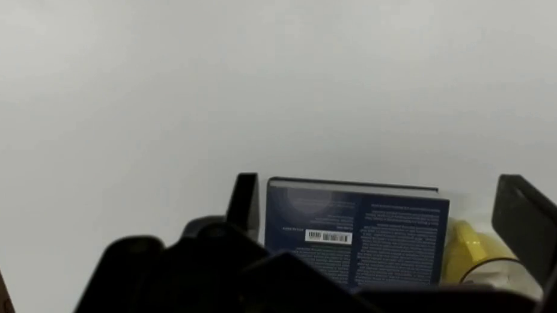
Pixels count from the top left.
Seen from the camera, pixel [439, 42] lies at a depth of 49 cm.
Seen from the camera, pixel [303, 103] lies at a depth of 53 cm.
Seen from the camera, pixel [536, 264] lies at a depth of 13 cm.
Seen from the camera, pixel [3, 249] lies at a depth of 61 cm.
Seen from the camera, pixel [152, 105] lies at a depth of 55 cm.
Seen from the camera, pixel [67, 256] lies at a depth of 60 cm.
